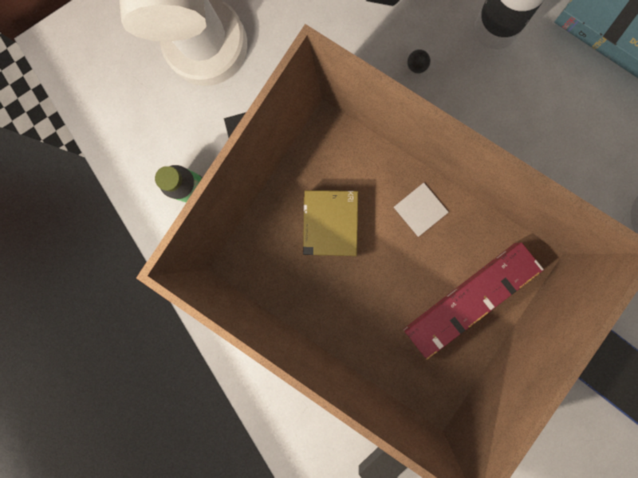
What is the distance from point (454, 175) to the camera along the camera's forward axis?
0.682m

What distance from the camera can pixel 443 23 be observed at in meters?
0.734

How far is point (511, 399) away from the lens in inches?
22.78

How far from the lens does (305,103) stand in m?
0.675

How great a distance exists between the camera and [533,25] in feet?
2.379

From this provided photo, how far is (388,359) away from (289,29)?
0.476 meters

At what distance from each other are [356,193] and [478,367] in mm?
284

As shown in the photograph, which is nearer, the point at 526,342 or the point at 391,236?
the point at 526,342

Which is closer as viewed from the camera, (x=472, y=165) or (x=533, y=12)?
(x=472, y=165)

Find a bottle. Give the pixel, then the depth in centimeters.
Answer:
[177,182], 65.2 centimeters

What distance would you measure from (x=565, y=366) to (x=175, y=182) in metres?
0.473

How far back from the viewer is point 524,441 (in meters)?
0.497

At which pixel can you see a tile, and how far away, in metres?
(420, 209), 0.722 metres

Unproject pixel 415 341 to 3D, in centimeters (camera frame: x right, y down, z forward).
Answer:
(12.3, 13.1, 68.7)

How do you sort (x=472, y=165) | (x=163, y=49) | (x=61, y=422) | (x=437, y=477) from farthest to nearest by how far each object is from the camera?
(x=163, y=49)
(x=61, y=422)
(x=472, y=165)
(x=437, y=477)

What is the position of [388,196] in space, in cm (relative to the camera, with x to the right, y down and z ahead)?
(9.5, -5.8, 73.0)

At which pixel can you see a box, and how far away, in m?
(473,299), 0.683 m

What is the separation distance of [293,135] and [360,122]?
94 mm

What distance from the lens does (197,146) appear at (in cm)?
75.4

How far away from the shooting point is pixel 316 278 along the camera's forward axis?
73.3 cm
